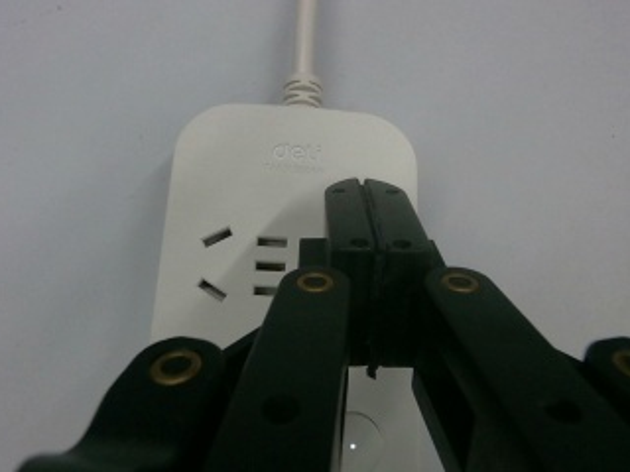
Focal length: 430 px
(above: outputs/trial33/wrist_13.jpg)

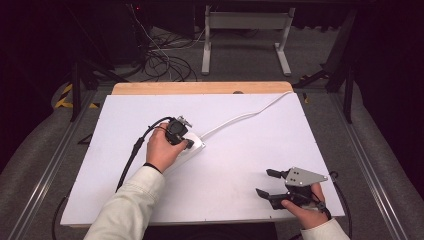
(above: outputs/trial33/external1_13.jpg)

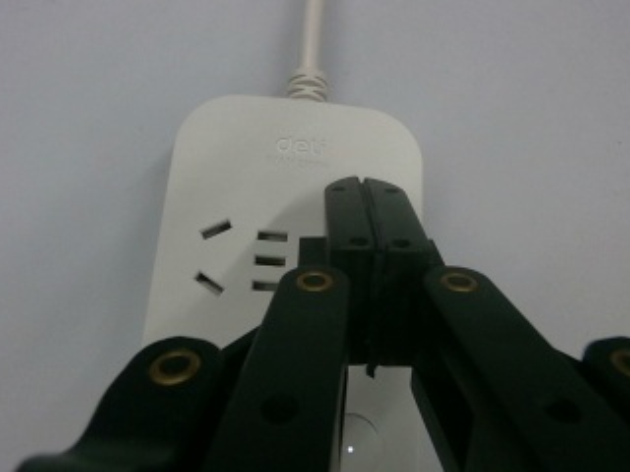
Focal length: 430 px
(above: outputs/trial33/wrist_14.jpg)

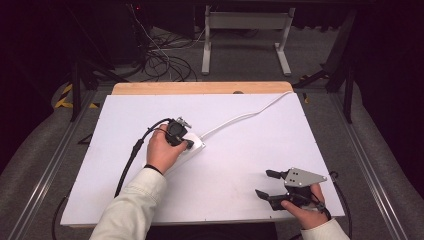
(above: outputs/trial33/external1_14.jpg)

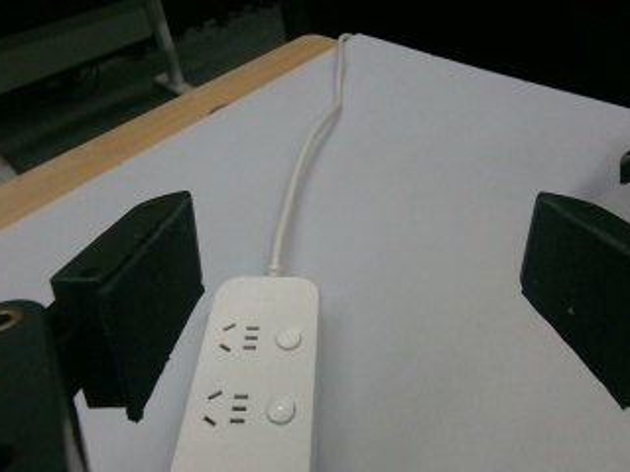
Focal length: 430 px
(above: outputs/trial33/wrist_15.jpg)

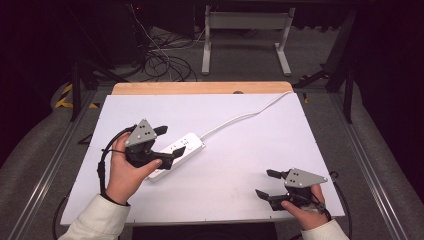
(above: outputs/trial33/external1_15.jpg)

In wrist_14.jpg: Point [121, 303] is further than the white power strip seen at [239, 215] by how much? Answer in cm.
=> About 2.3 cm.
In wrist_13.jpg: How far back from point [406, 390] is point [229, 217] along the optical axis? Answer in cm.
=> About 2.4 cm.
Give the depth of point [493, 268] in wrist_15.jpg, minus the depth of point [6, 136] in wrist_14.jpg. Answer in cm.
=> 17.2 cm.
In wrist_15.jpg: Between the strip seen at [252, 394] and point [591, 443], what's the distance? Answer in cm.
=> About 19.0 cm.
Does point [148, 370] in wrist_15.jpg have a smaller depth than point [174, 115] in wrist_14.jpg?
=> Yes.
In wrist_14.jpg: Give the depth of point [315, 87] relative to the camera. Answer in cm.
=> About 13.2 cm.
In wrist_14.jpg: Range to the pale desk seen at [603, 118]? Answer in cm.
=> About 16.0 cm.
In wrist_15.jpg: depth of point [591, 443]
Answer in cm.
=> About 23.0 cm.
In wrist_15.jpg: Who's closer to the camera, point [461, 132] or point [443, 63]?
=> Point [461, 132].
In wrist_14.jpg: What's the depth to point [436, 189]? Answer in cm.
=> About 15.0 cm.
